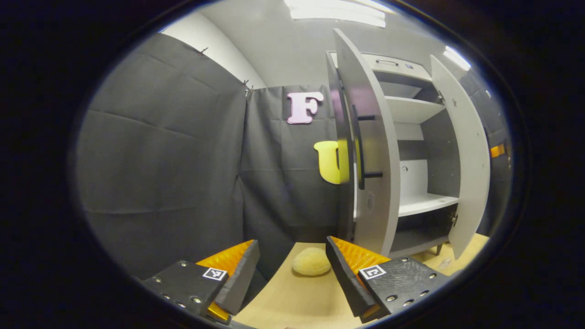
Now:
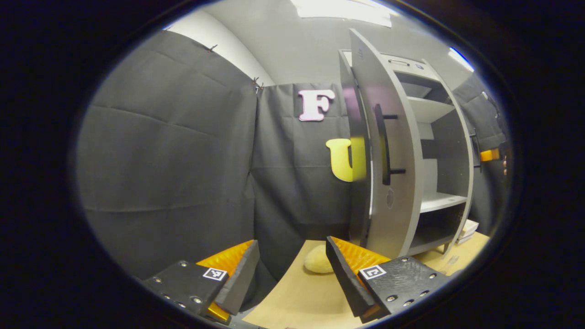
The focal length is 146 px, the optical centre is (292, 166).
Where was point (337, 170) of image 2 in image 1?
[324, 172]
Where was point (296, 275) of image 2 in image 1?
[284, 277]
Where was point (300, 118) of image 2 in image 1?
[289, 120]
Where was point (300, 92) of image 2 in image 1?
[289, 95]
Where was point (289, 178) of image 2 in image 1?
[277, 181]
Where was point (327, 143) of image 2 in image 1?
[315, 146]
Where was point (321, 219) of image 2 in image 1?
[310, 221]
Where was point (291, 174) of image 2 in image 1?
[279, 177]
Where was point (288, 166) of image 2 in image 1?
[276, 168]
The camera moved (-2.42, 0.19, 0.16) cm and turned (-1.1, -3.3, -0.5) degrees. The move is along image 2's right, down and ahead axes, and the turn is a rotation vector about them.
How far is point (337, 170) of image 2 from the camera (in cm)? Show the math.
Same point in image 1: (324, 172)
Lens distortion: small
Without the rotation = (324, 172) rotated by (1.1, 3.3, 0.5) degrees = (333, 170)
Parallax in x = 333 - 337 = -4 px, too small to triangulate
Depth by eye ≈ 90.6 cm
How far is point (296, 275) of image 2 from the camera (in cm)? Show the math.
Same point in image 1: (284, 277)
Lens distortion: too large to triangulate
Depth by eye ≈ 44.8 cm
